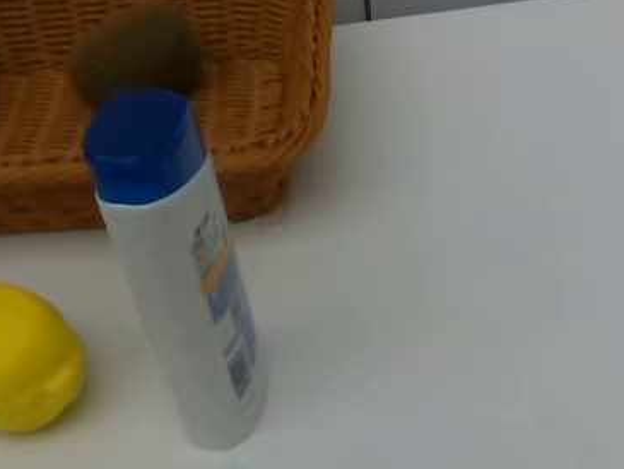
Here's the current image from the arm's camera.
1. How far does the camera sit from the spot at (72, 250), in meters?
The camera is 0.561 m from the spot at (72, 250).
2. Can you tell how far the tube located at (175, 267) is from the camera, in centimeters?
Its depth is about 38.1 cm.
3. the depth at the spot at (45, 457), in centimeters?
About 46.6 cm.
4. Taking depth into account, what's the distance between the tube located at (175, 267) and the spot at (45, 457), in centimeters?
~14.0 cm
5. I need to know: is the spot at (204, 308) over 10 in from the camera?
Yes
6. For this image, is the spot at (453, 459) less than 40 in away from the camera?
Yes
